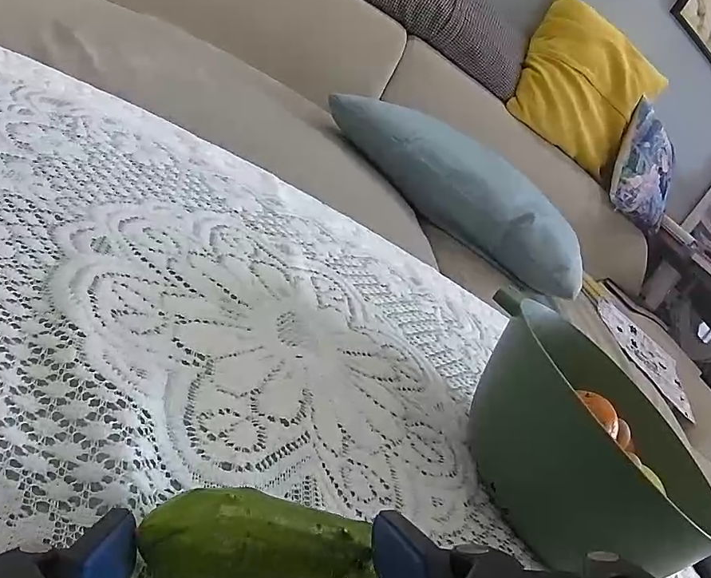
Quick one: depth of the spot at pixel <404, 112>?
approx. 88 centimetres
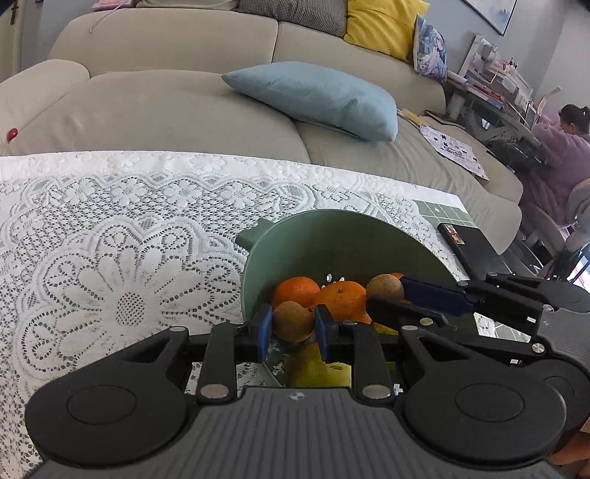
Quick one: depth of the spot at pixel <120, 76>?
approx. 62 centimetres
